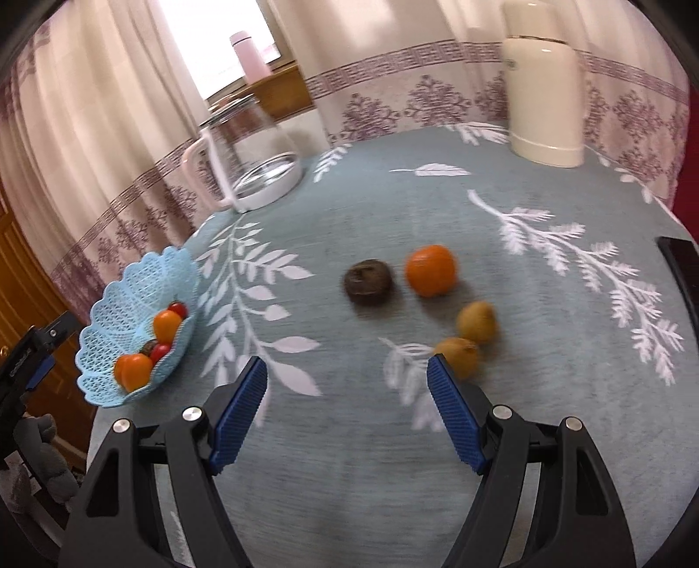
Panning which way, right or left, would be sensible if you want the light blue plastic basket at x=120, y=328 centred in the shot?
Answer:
Left.
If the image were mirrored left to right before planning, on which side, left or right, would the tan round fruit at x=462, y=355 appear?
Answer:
Left.
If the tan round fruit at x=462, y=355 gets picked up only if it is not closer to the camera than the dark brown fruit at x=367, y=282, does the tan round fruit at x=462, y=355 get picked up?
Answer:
No.
